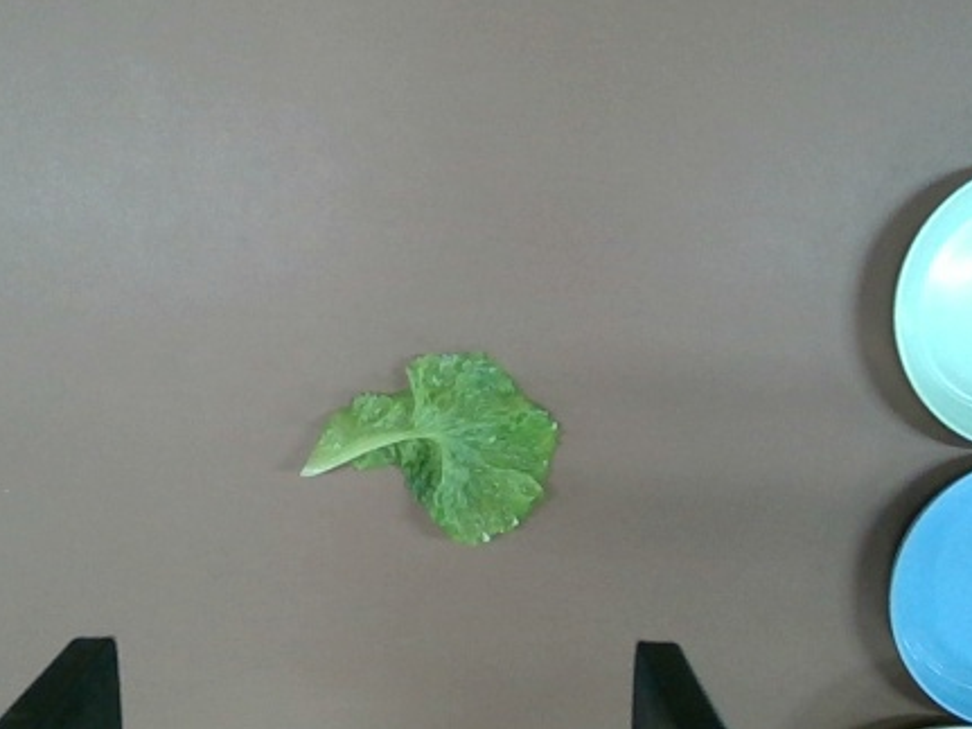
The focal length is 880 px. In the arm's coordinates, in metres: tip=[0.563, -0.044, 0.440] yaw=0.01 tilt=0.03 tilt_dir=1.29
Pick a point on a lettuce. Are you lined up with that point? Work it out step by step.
Lettuce: pixel (445, 472)
Spot straight below the gripper: (412, 414)
Offset right in the image ≈ 0.022 m
Offset up in the image ≈ -0.040 m
Image right, in the arm's axes = (cos(yaw), sin(yaw)) = (cos(0.01), sin(0.01)) = (1.000, 0.010)
Image up, in the arm's axes = (-sin(yaw), cos(yaw)) = (-0.010, 1.000)
Move = offset right × image right + offset up × image up = 0.022 × (1.000, 0.010) + (-0.040) × (-0.010, 1.000) = (0.022, -0.040) m
Target = tip + move = (0.563, -0.044) + (0.022, -0.040) = (0.585, -0.084) m
Distance to move = √(0.022² + (-0.040)²) = 0.046 m
Lined up (within 0.02 m)? 0.046 ≥ 0.02, so no
